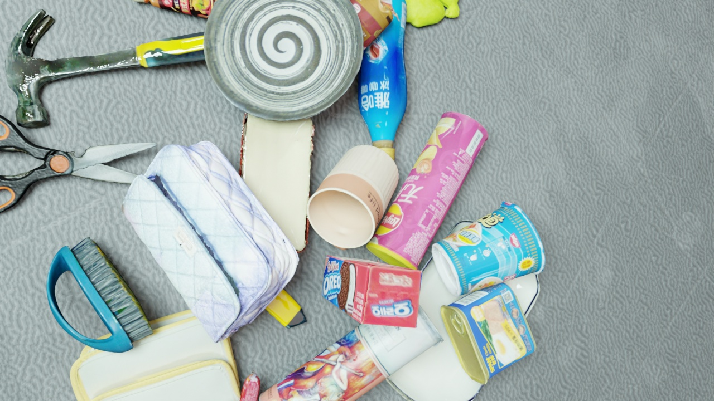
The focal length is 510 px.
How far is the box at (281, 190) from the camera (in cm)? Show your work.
Edge pixels: (308, 118), (299, 251)
Real span ≈ 16.0 cm
Span in pixels = √((308 − 299)² + (251 − 118)²) = 133 px
Distance from the camera = focal length × real span ÷ span in pixels = 510 × 16.0 ÷ 133 = 61.4 cm
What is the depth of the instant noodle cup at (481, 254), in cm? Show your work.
Edge pixels: (441, 278), (537, 230)
Real span ≈ 13.3 cm
Span in pixels = √((537 − 441)² + (278 − 230)²) = 107 px
Distance from the camera = focal length × real span ÷ span in pixels = 510 × 13.3 ÷ 107 = 63.4 cm
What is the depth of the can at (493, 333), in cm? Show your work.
Edge pixels: (470, 293), (503, 369)
Real span ≈ 10.4 cm
Span in pixels = √((503 − 470)² + (369 − 293)²) = 83 px
Distance from the camera = focal length × real span ÷ span in pixels = 510 × 10.4 ÷ 83 = 63.9 cm
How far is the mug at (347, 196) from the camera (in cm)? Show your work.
Edge pixels: (377, 147), (327, 242)
Real span ≈ 13.0 cm
Span in pixels = √((377 − 327)² + (242 − 147)²) = 107 px
Distance from the camera = focal length × real span ÷ span in pixels = 510 × 13.0 ÷ 107 = 62.0 cm
